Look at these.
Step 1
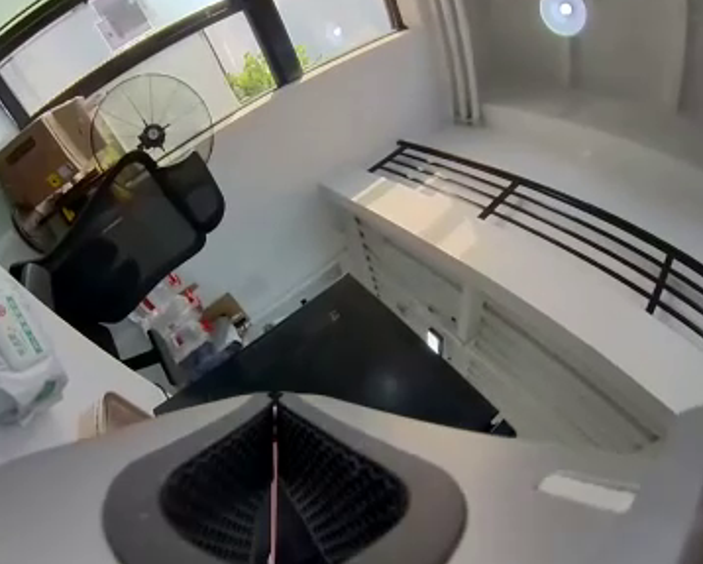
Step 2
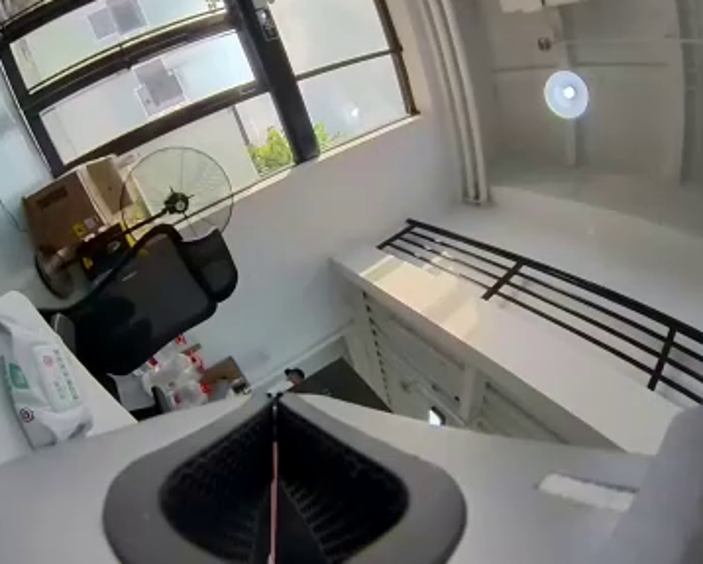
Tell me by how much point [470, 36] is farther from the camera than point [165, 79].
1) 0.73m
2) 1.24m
2
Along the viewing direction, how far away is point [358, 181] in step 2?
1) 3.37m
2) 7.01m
1
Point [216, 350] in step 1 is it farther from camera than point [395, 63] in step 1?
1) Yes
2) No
2
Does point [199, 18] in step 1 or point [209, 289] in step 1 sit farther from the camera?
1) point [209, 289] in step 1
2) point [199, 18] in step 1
1
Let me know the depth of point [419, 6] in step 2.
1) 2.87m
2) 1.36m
1
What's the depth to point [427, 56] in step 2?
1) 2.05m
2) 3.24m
2
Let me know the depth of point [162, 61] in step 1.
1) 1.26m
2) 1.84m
2
